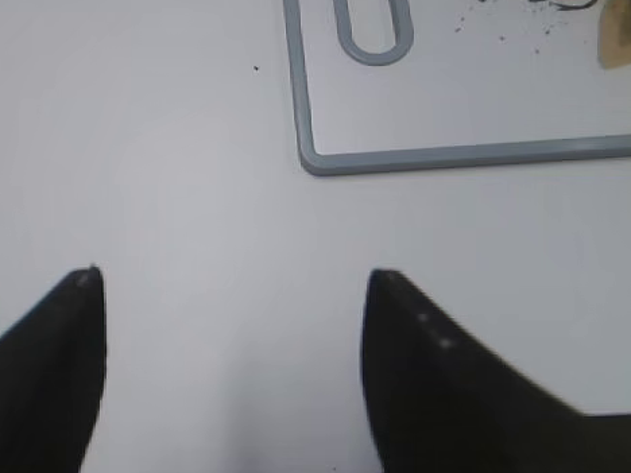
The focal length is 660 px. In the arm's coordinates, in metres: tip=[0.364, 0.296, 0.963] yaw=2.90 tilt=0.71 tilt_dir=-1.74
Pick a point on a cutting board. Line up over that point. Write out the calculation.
Cutting board: pixel (433, 156)
Going straight down, the gripper lands at: (252, 361)
Offset right in the image ≈ 0.092 m
Offset up in the image ≈ 0.099 m
Image right, in the arm's axes = (cos(yaw), sin(yaw)) = (cos(2.90), sin(2.90)) = (-0.971, 0.239)
Image up, in the arm's axes = (-sin(yaw), cos(yaw)) = (-0.239, -0.971)
Move = offset right × image right + offset up × image up = 0.092 × (-0.971, 0.239) + 0.099 × (-0.239, -0.971) = (-0.113, -0.074) m
Goal = tip + move = (0.364, 0.296) + (-0.113, -0.074) = (0.251, 0.222) m
Length of the move = √((-0.113)² + (-0.074)²) = 0.135 m
Lined up before the move (within 0.02 m)? 0.135 ≥ 0.02, so no
